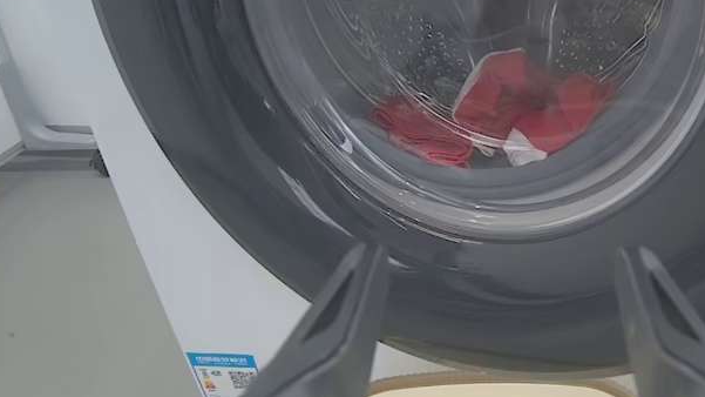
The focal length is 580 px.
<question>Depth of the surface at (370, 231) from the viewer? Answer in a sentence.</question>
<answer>Seen from the camera, the surface at (370, 231) lies at a depth of 17.2 inches.</answer>
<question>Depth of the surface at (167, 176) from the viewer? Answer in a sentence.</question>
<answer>The camera depth at the surface at (167, 176) is 19.8 inches.</answer>
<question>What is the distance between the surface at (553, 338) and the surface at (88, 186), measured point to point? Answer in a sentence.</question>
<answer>The segment joining the surface at (553, 338) and the surface at (88, 186) has a length of 42.0 inches.</answer>
